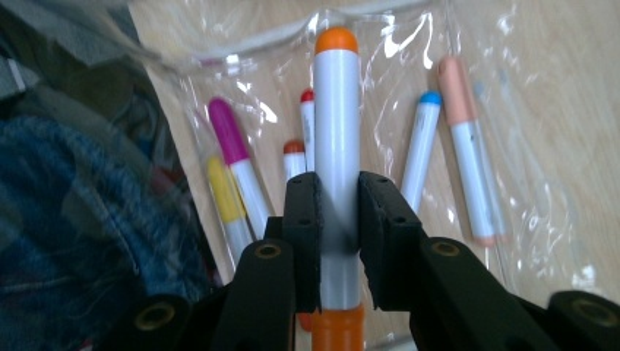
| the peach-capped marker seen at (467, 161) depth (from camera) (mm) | 217 |
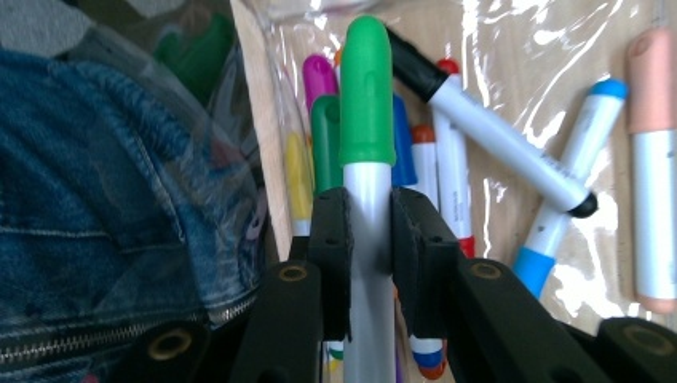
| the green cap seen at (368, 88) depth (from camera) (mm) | 113 |
